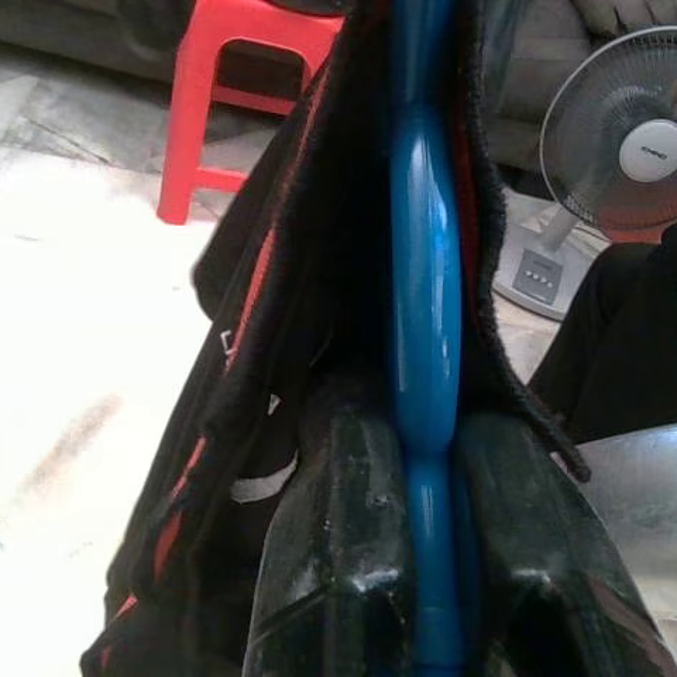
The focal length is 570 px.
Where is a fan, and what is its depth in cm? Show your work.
Position in the image: (642, 144)
Opposite edges: (554, 97), (656, 225)
Apparent span = √((656 - 554)² + (225 - 97)²) = 164 px
Real span ≈ 30.7 cm
Distance = focal length · real span / apparent span = 570 · 30.7 / 164 = 106.7 cm
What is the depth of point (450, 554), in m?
0.07
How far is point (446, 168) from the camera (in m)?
0.07
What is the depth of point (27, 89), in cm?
125.8
